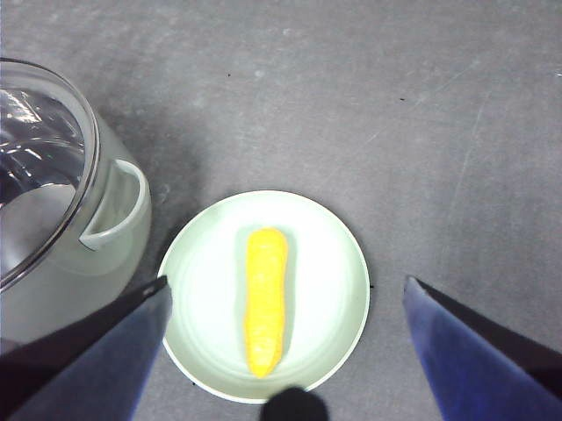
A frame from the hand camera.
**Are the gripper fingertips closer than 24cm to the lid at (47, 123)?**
No

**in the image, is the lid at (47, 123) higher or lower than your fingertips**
Higher

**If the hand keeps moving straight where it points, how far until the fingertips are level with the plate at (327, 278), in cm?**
22.2cm

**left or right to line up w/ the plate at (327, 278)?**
Right

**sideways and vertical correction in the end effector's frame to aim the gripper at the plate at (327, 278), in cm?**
Right by 3.9cm, then down by 13.2cm

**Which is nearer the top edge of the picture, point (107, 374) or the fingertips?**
The fingertips

